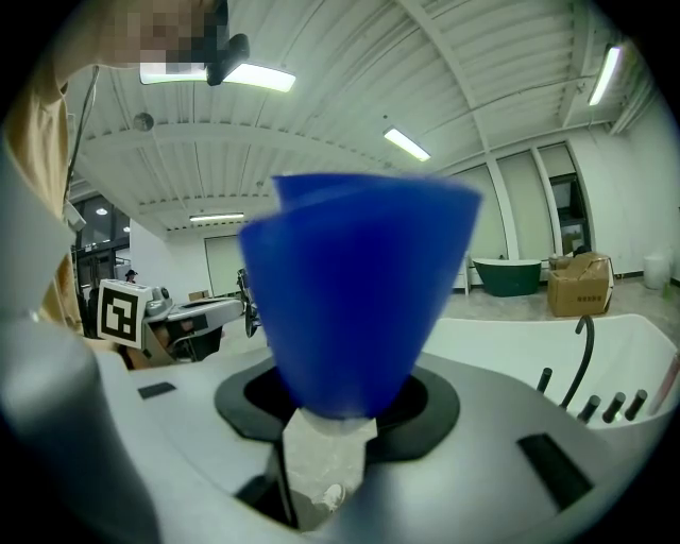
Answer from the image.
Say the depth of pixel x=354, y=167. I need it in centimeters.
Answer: 289.7 cm
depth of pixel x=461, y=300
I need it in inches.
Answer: 96.8 in
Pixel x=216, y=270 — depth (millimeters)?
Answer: 4255 mm
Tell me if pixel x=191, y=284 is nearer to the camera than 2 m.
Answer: no
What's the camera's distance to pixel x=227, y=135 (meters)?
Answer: 1.277 m
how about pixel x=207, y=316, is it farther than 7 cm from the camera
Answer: yes
